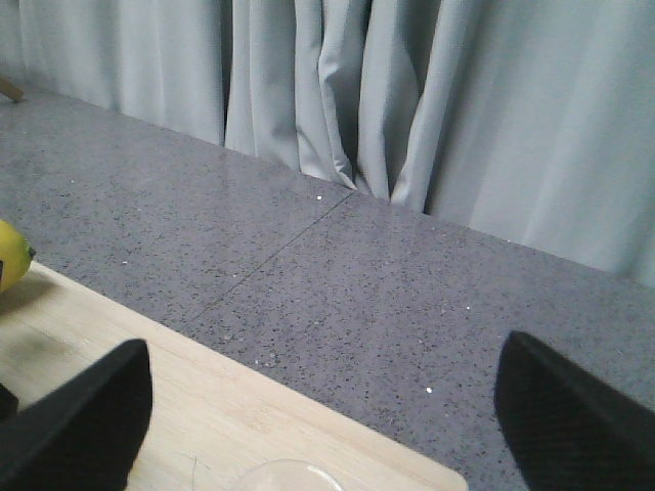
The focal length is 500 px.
[request] Could you tell me how far apart the spot at pixel (167, 57) and the spot at pixel (269, 197) really are?
[reply] 25.8 cm.
[request] Tell me: the spot at pixel (167, 57) or the spot at pixel (495, 216), which is nearer the camera?
[reply] The spot at pixel (495, 216).
[request] Estimate depth: the spot at pixel (269, 197).
[reply] 56.6 cm.
[request] Distance of the spot at pixel (495, 216) relative to the spot at pixel (623, 102)?
[reply] 16.9 cm.
[request] Is it the case that the spot at pixel (547, 34) lies farther from the camera than the spot at pixel (241, 16)?
[reply] No.
[request] For the spot at pixel (580, 472) and the spot at pixel (623, 102), which is farther from the camera?
[reply] The spot at pixel (623, 102).
[request] Now find how far the spot at pixel (547, 34) is from the spot at pixel (241, 16).
[reply] 32.7 cm.
